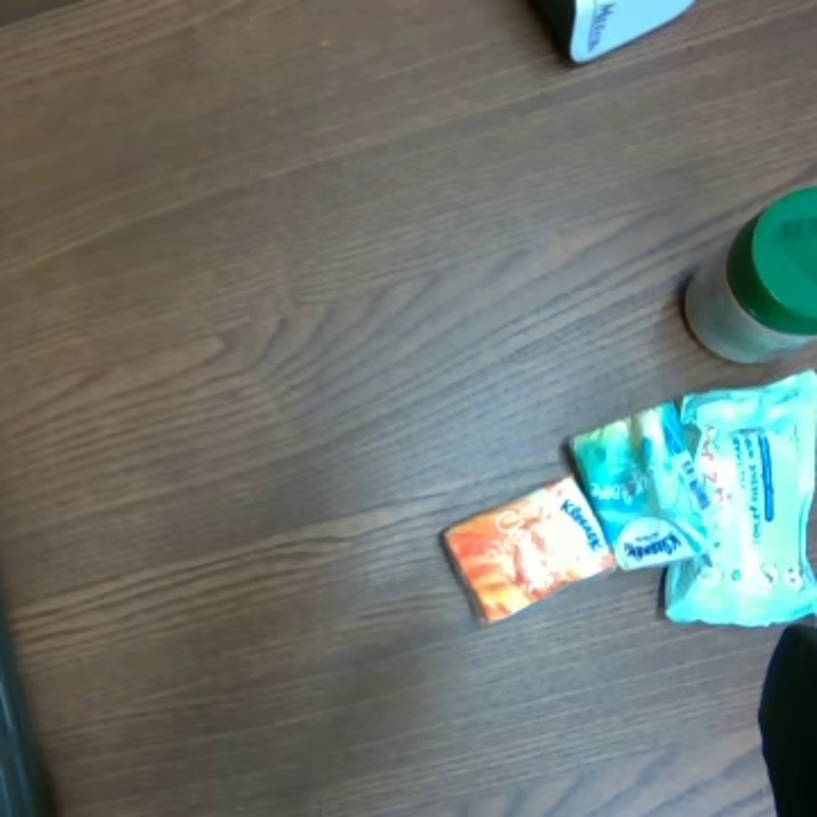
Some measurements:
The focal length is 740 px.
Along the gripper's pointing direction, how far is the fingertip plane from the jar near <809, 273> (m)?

0.254 m

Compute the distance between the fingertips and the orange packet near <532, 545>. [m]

0.300 m

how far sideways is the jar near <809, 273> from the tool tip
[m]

right by 0.219 m

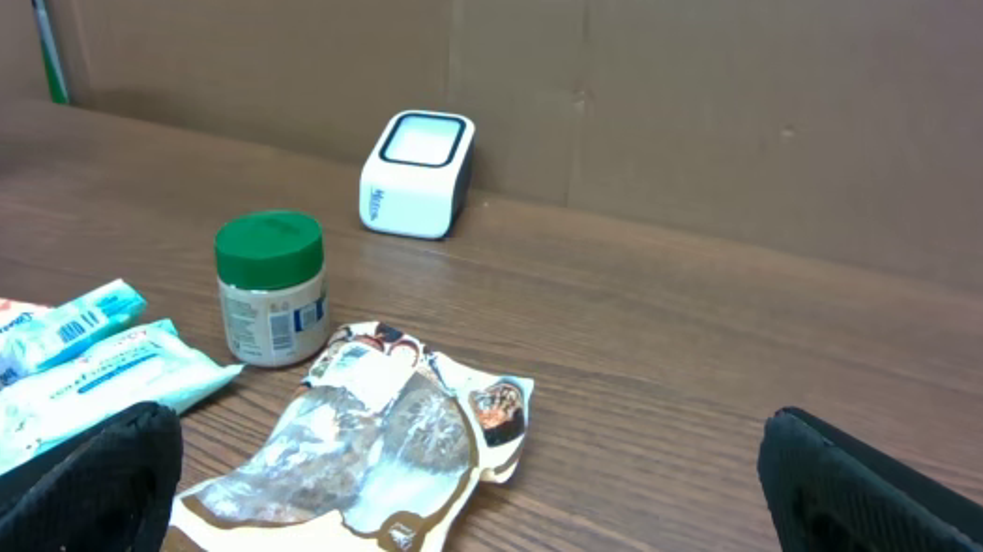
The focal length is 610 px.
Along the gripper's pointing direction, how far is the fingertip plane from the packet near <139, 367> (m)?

0.203 m

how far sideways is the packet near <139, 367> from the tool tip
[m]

left by 0.192 m

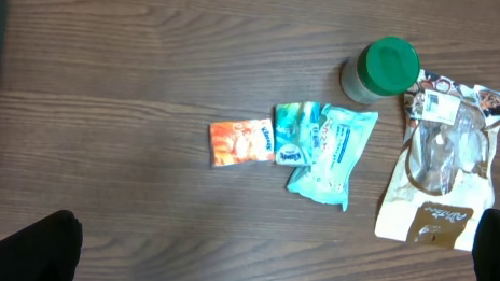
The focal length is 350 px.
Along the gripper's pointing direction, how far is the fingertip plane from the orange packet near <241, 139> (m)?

0.281 m

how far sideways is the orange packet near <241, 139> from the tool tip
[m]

left by 0.028 m

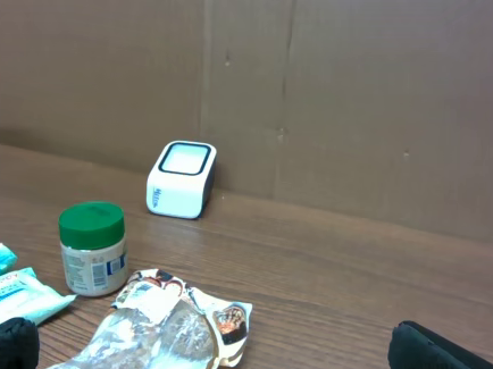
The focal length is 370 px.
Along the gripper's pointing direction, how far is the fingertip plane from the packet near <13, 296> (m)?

0.203 m

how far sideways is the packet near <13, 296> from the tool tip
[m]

left by 0.192 m

